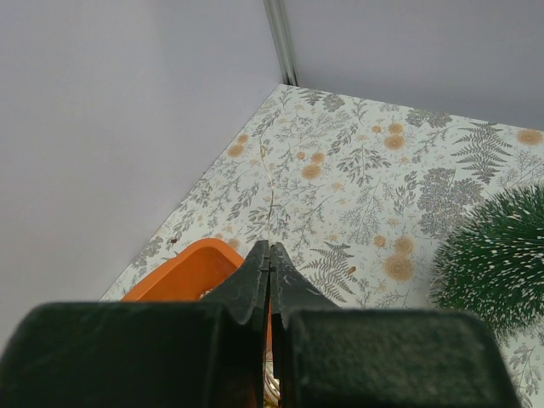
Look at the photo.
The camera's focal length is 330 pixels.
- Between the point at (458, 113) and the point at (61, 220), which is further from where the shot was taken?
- The point at (458, 113).
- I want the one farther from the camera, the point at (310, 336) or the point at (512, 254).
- The point at (512, 254).
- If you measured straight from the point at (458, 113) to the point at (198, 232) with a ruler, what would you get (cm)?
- ~61.6 centimetres.
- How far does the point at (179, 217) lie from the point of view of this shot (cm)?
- ~71.6 centimetres.
